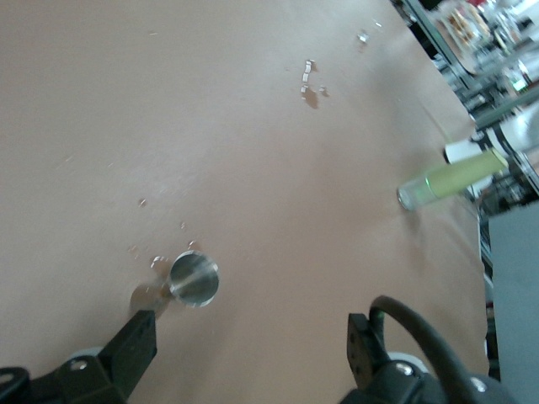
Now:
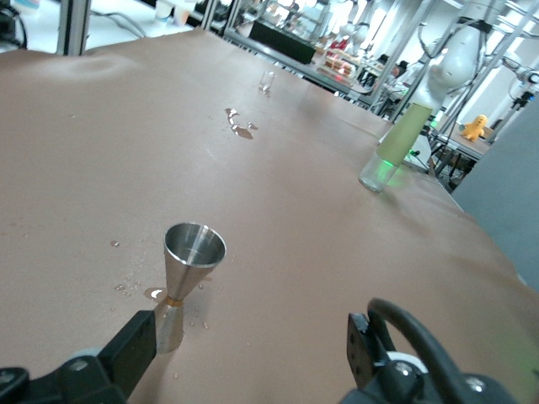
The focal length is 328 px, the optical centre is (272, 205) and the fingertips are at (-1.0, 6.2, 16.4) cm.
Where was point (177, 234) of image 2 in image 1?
[183, 261]
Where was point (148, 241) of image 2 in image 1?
[170, 208]
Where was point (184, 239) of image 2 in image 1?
[186, 265]
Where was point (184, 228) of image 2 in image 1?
[191, 258]
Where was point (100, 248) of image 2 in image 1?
[129, 203]
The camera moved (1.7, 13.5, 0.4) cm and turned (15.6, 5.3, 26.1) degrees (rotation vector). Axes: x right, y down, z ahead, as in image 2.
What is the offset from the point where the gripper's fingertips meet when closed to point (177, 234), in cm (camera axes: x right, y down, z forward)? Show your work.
Same point in image 1: (183, 261)
Lens distortion: small
Corrected for the turn = (183, 261) rotated by (-15.6, -5.3, -26.1) degrees = (200, 407)
Shift in y = 407 − 234 = 173 px
Pixels from centre = 407 − 205 = 202 px
Depth = (focal length × move down − pixels from centre × move ahead) / shift = (328 × 13.5 − 202 × 0.4) / 173 = (4428 − 80.8) / 173 = 4347.2 / 173 = 25.1 cm
Right of the camera = (x − centre x) × depth / focal length = (177 − 272) × 25.1 / 328 = -7.3 cm
Down from the camera = (y − centre y) × depth / focal length = (234 − 205) × 25.1 / 328 = 2.2 cm
From the fingertips = (right, down, depth) − fingertips = (-7.3, 2.2, 25.1) − (-1.0, 6.2, 16.4) = (-6.3, -4.0, 8.7) cm
Between the fingers? no
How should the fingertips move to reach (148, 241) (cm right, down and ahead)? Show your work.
Same point in image 1: (170, 208)
Lens distortion: small
Corrected for the turn = (170, 208) rotated by (-15.6, -5.3, -26.1) degrees = (163, 356)
Shift in y = 356 − 241 = 115 px
Pixels from centre = 356 − 205 = 151 px
Depth = (focal length × move down − pixels from centre × move ahead) / shift = (328 × 13.5 − 151 × 0.4) / 115 = (4428 − 60.4) / 115 = 4367.6 / 115 = 38.0 cm
Right of the camera = (x − centre x) × depth / focal length = (148 − 272) × 38.0 / 328 = -14.4 cm
Down from the camera = (y − centre y) × depth / focal length = (241 − 205) × 38.0 / 328 = 4.2 cm
From the fingertips = (right, down, depth) − fingertips = (-14.4, 4.2, 38.0) − (-1.0, 6.2, 16.4) = (-13.4, -2.0, 21.6) cm
Between the fingers? no
